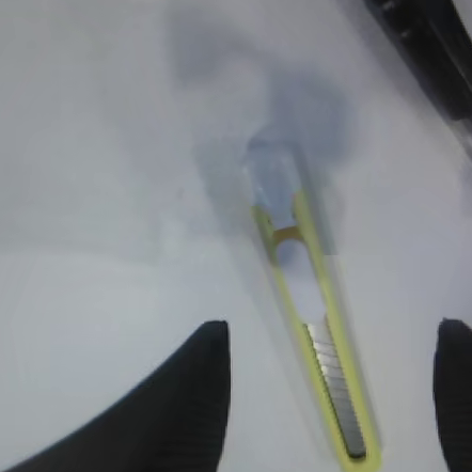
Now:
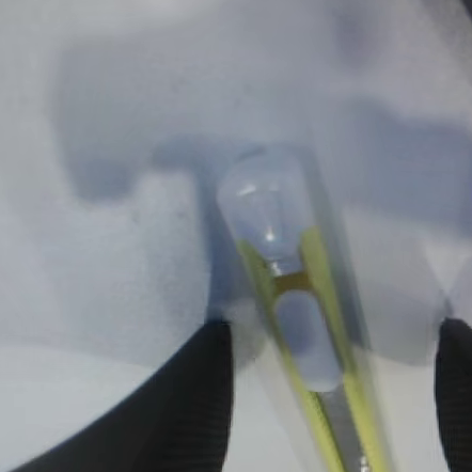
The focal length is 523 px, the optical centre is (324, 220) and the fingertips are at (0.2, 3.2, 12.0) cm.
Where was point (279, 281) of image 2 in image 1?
[279, 233]
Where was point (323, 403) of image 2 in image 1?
[310, 333]
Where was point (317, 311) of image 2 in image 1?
[306, 256]
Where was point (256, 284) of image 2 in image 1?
[262, 237]
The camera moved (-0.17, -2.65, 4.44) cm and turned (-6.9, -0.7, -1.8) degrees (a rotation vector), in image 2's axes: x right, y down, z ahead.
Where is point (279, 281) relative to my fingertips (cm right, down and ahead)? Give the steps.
Match in image 1: (279, 233)
Lens distortion: small
With the camera's turn undone = (279, 233) rotated by (6.9, 0.7, 1.8) degrees = (286, 169)
Parallax in y = 169 - 281 = -112 px
Pixels from centre = 169 - 220 = -51 px
Depth = (focal length * move down - pixels from centre * move ahead) / parallax = (523 * (-2.65) - (-51) * 4.44) / (-112) = (-1385.95 - (-226.44)) / (-112) = -1159.51 / (-112) = 10.4 cm
Right of the camera = (x - centre x) * depth / focal length = (279 - 324) * 10.4 / 523 = -0.9 cm
Down from the camera = (y - centre y) * depth / focal length = (281 - 220) * 10.4 / 523 = 1.2 cm
From the fingertips = (right, down, depth) - fingertips = (-0.9, 1.2, 10.4) - (0.2, 3.2, 12.0) = (-1.1, -2.0, -1.6) cm
Would the fingertips close on that exact spot? no
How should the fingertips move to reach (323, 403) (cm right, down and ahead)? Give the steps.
Match in image 1: (310, 333)
Lens distortion: small
With the camera's turn undone = (310, 333) rotated by (6.9, 0.7, 1.8) degrees = (314, 268)
Parallax in y = 268 - 403 = -135 px
Pixels from centre = 268 - 220 = 48 px
Depth = (focal length * move down - pixels from centre * move ahead) / parallax = (523 * (-2.65) - 48 * 4.44) / (-135) = (-1385.95 - 213.12) / (-135) = -1599.07 / (-135) = 11.8 cm
Right of the camera = (x - centre x) * depth / focal length = (323 - 324) * 11.8 / 523 = 0.0 cm
Down from the camera = (y - centre y) * depth / focal length = (403 - 220) * 11.8 / 523 = 4.1 cm
From the fingertips = (right, down, depth) - fingertips = (0.0, 4.1, 11.8) - (0.2, 3.2, 12.0) = (-0.2, 0.9, -0.2) cm
Would the fingertips close on that exact spot? yes
